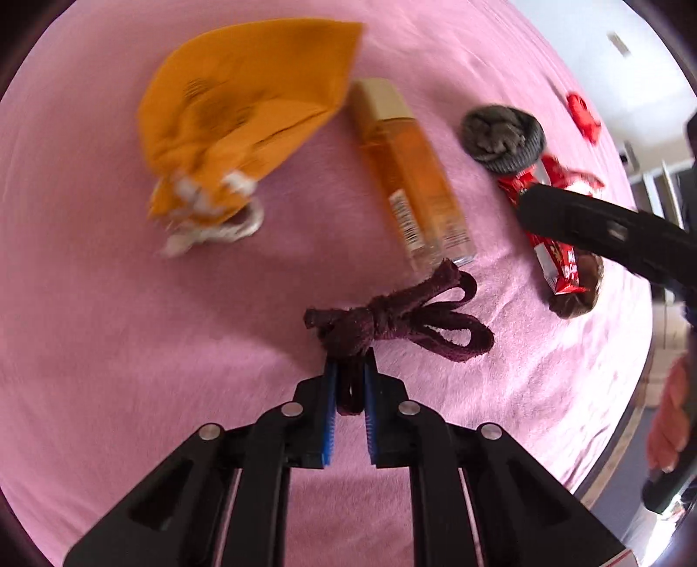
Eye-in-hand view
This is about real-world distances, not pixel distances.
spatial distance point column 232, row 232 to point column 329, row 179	5.5 centimeters.
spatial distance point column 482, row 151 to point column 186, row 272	19.9 centimeters.
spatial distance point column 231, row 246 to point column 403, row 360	10.2 centimeters.
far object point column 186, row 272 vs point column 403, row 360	Point column 403, row 360.
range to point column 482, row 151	15.5 centimeters.
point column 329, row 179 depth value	12.8 centimeters.
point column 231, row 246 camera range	11.4 centimeters.
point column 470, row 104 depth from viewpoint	16.5 centimeters.
